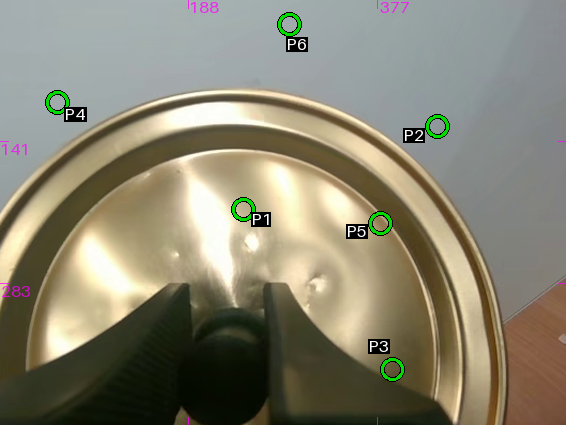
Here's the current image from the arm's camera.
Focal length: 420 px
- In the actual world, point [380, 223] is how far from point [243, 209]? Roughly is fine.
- 46 millimeters
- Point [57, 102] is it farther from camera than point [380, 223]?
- yes
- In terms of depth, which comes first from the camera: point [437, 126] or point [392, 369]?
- point [392, 369]
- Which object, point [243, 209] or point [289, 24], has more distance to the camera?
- point [289, 24]
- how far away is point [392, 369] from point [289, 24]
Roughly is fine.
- 276 millimeters
